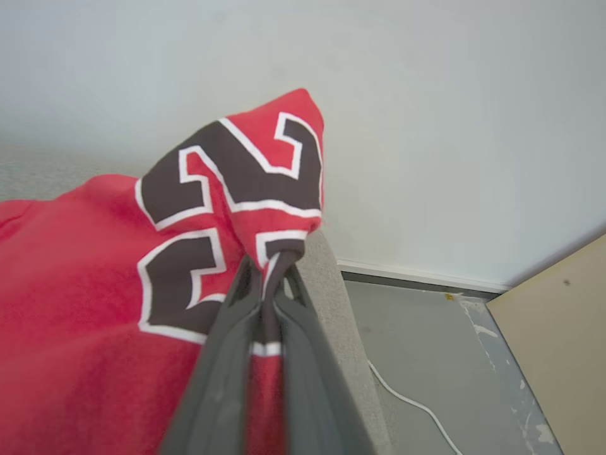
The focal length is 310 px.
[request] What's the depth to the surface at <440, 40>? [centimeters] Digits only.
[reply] 40.9
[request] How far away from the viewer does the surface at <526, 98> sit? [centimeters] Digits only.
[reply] 50.7
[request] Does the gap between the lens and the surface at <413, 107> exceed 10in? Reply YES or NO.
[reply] YES
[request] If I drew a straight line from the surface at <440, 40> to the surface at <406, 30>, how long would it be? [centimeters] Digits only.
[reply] 5.3
